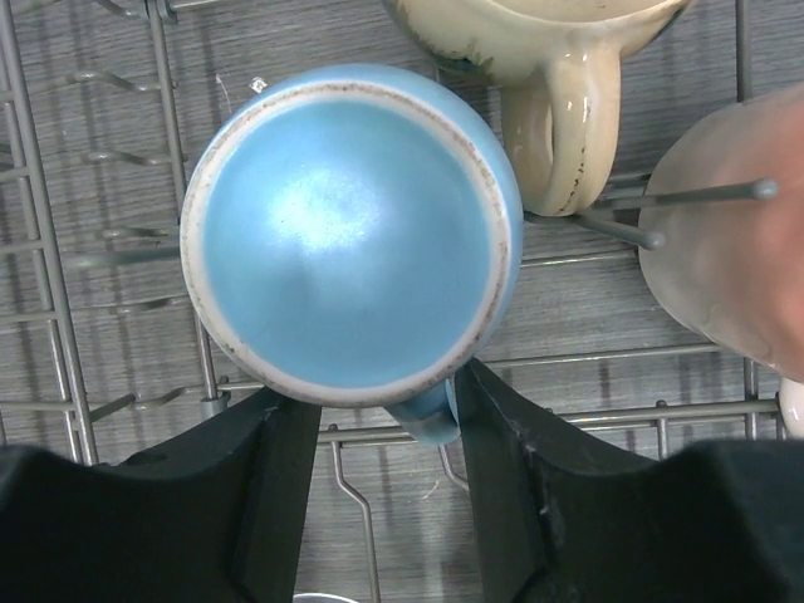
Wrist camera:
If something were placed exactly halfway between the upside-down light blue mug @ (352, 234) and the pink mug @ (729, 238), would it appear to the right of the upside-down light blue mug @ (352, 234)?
yes
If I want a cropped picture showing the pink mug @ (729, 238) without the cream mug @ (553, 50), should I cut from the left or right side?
left
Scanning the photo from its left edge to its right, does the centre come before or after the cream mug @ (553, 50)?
before
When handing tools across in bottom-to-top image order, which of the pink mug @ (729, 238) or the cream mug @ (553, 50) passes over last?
the cream mug
